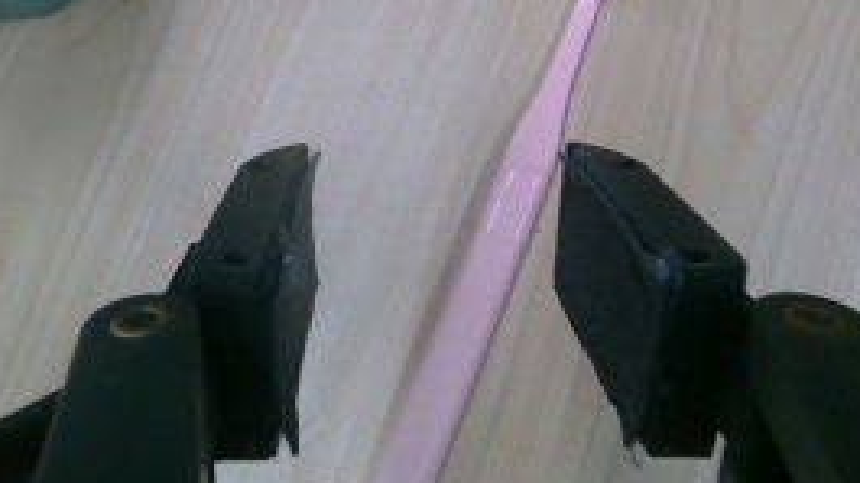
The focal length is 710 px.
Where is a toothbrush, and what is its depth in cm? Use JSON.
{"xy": [452, 358], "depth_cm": 16.5}
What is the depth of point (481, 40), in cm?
18.9
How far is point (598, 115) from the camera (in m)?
0.179
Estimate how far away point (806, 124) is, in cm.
17.3
